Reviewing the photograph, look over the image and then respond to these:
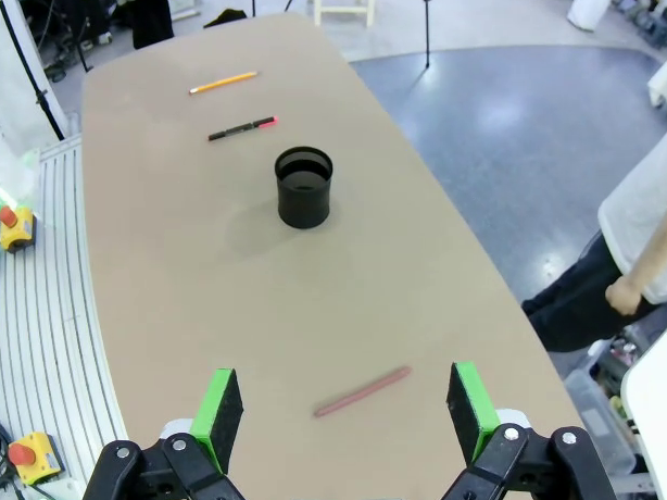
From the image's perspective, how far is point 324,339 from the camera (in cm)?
52.6

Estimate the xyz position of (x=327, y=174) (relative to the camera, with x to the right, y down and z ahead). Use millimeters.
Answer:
(-9, -110, 566)

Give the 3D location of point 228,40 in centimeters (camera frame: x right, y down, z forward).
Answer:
(-25.9, -51.8, 86.0)

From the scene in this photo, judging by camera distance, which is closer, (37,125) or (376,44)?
(37,125)

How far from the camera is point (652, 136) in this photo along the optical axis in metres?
2.38

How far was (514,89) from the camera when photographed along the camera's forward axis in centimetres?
236.6

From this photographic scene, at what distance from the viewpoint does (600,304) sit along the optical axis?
812 mm

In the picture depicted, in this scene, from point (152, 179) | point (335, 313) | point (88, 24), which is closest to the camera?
point (335, 313)

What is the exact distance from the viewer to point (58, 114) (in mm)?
1713

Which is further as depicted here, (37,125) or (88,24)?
(88,24)

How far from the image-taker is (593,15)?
291.1 centimetres

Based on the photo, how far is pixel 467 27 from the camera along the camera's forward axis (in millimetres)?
2732

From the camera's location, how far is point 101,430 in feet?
1.79

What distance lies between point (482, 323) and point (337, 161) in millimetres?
364

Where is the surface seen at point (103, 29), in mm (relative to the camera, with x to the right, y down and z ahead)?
(-1728, -1679, 2289)

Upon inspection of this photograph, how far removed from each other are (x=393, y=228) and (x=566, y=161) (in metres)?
2.02

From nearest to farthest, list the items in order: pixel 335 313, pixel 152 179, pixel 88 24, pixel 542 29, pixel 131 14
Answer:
pixel 335 313, pixel 152 179, pixel 131 14, pixel 88 24, pixel 542 29

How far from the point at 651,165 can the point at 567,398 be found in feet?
1.73

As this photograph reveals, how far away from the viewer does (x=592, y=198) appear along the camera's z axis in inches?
76.57

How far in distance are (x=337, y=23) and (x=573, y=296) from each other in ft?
8.25

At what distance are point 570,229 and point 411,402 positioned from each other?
1776 millimetres

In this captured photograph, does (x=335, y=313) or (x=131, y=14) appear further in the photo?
(x=131, y=14)

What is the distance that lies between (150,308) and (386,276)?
351mm
